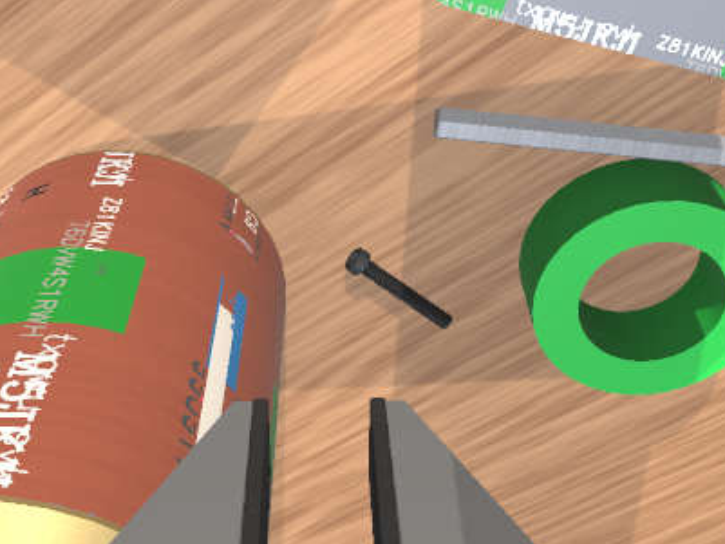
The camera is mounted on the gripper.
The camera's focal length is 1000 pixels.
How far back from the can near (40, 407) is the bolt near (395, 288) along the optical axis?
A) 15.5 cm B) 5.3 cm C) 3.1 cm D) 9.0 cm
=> D
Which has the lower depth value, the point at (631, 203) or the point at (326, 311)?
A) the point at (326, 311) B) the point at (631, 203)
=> B
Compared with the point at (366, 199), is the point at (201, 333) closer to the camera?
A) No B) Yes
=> B
